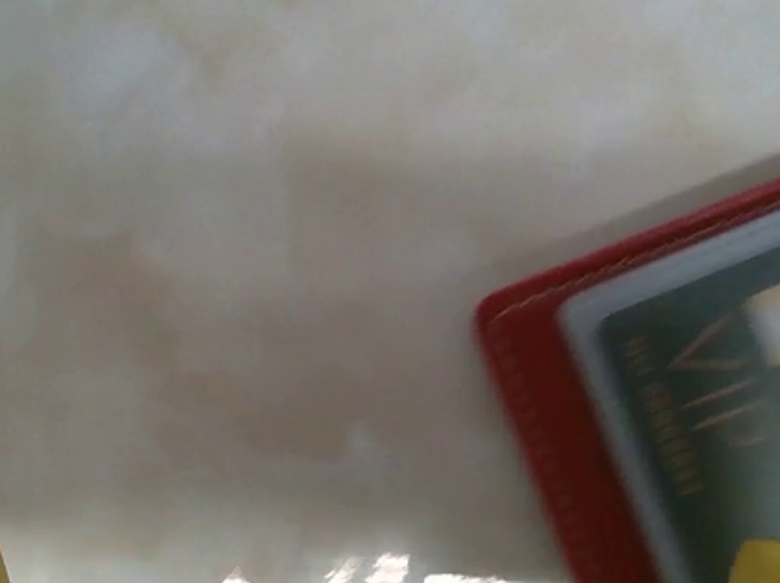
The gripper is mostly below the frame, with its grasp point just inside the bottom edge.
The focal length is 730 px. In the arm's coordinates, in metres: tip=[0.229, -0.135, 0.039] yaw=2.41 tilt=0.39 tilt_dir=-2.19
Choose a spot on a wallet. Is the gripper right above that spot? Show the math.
Wallet: at (762, 326)
Spot straight below the gripper: (373, 498)
Offset right in the image ~ 0.060 m
Offset up in the image ~ 0.030 m
Image right, in the arm's axes = (cos(yaw), sin(yaw)) = (cos(2.41), sin(2.41)) = (-0.744, 0.668)
Image up, in the arm's axes = (-sin(yaw), cos(yaw)) = (-0.668, -0.744)
Move = offset right * image right + offset up * image up = 0.060 * (-0.744, 0.668) + 0.030 * (-0.668, -0.744) = (-0.065, 0.018) m
Target = tip + move = (0.229, -0.135) + (-0.065, 0.018) = (0.164, -0.117) m
Length of the move = sqrt((-0.065)**2 + 0.018**2) = 0.067 m
Lined up (within 0.02 m)? 0.067 >= 0.02, so no
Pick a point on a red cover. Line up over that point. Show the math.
Red cover: at (543, 391)
Spot straight below the gripper: (373, 498)
Offset right in the image ~ 0.027 m
Offset up in the image ~ 0.019 m
Image right, in the arm's axes = (cos(yaw), sin(yaw)) = (cos(2.41), sin(2.41)) = (-0.744, 0.668)
Image up, in the arm's axes = (-sin(yaw), cos(yaw)) = (-0.668, -0.744)
Move = offset right * image right + offset up * image up = 0.027 * (-0.744, 0.668) + 0.019 * (-0.668, -0.744) = (-0.033, 0.004) m
Target = tip + move = (0.229, -0.135) + (-0.033, 0.004) = (0.196, -0.131) m
Length of the move = sqrt((-0.033)**2 + 0.004**2) = 0.033 m
Lined up before moving (within 0.02 m)? 0.033 >= 0.02, so no
